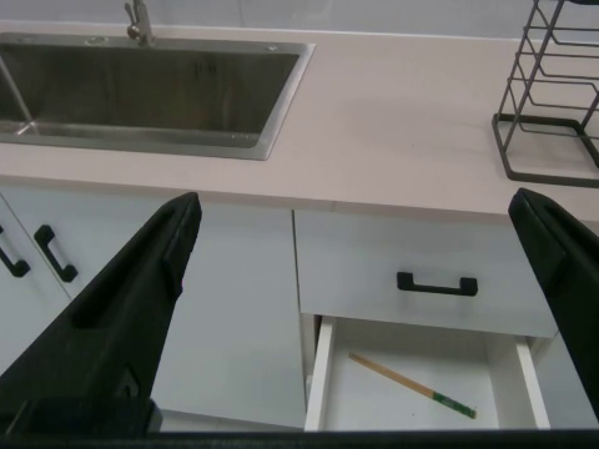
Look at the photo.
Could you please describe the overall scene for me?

This looks like a kitchen counter area, with a metal sink on the left and a dark wire rack on the right. Below the pale countertop are white cabinet fronts and drawers, and a thin stick lies inside the bottom one. Two dark gripper fingers frame the view from the left and right.

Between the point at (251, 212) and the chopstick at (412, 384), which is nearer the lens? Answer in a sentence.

The nearer one is the point at (251, 212).

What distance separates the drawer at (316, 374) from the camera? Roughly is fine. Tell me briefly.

Around 58 cm.

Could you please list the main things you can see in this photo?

I can see a sink with a faucet, a countertop, a dark wire rack, white cabinets and drawers with black handles, a thin stick with a green end, and the dark gripper fingers.

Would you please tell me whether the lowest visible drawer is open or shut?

The lowest visible drawer is open.

